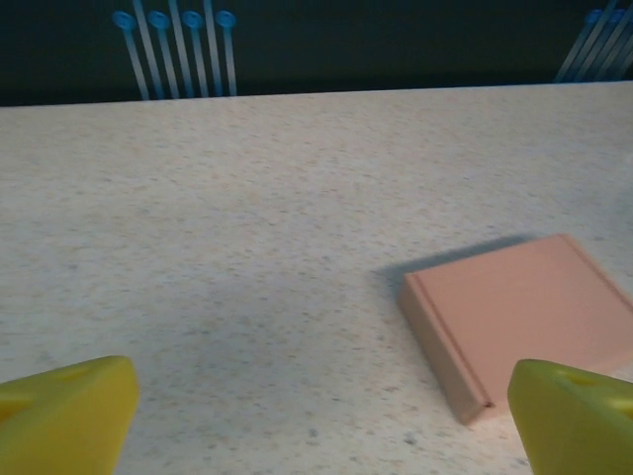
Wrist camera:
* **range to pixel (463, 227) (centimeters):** 37.6
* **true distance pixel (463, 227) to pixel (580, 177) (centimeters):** 18.1
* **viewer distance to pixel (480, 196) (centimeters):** 40.6
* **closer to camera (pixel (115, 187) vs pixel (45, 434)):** pixel (45, 434)
